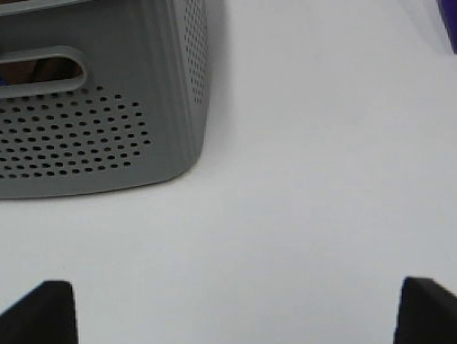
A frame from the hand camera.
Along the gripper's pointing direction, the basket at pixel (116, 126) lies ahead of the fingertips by 30.1 centimeters.
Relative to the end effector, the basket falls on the left.
